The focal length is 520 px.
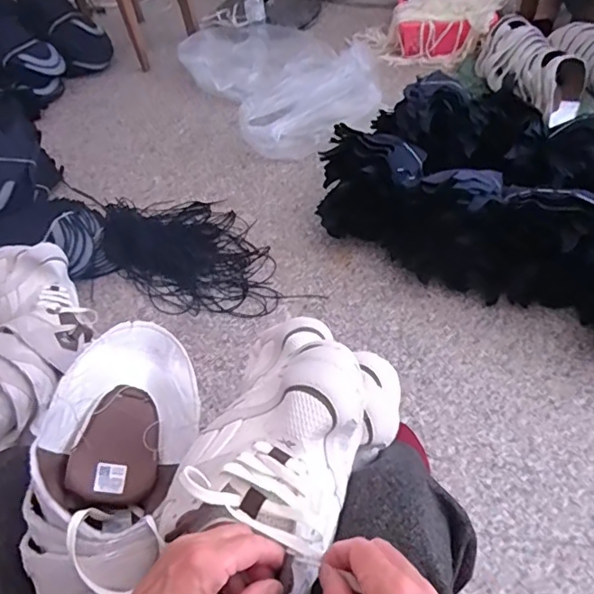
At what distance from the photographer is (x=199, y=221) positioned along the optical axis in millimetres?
1295

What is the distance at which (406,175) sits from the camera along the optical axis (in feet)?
3.67

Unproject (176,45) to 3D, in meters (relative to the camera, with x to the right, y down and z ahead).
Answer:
(-0.384, -0.801, 1.669)

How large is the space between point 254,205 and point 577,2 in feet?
3.93

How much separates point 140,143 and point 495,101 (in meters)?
0.98

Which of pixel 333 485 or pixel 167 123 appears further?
pixel 167 123

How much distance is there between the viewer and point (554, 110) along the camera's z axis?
140.2cm

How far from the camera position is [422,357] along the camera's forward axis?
1040 millimetres

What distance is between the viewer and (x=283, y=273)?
1.19 metres

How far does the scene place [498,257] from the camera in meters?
1.03

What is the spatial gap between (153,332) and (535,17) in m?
1.75

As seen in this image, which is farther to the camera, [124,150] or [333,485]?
[124,150]

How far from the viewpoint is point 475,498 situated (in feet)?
2.86

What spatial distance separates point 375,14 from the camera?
1835 millimetres

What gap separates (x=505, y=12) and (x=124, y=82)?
1.21m

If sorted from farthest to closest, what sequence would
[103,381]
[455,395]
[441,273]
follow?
[441,273] → [455,395] → [103,381]

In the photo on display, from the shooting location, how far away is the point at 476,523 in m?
0.85

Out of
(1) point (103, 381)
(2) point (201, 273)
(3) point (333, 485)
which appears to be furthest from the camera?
(2) point (201, 273)

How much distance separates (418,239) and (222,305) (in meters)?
0.44

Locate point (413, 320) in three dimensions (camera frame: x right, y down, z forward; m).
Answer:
(0.245, 0.048, 1.097)

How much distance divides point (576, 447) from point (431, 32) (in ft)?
4.20

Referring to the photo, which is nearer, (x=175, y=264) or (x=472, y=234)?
(x=472, y=234)

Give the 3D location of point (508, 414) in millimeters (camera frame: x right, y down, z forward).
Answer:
(386, 215, 955)
